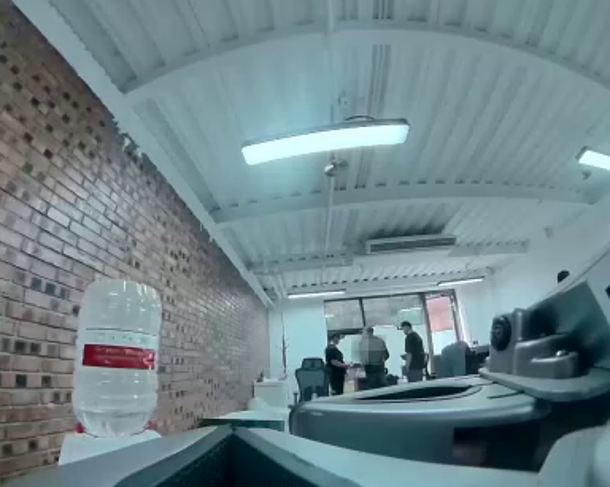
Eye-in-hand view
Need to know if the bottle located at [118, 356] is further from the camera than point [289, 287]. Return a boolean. False
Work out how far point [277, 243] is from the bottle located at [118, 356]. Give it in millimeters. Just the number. 3167
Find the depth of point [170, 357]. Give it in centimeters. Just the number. 124.5
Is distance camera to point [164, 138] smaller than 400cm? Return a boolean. True
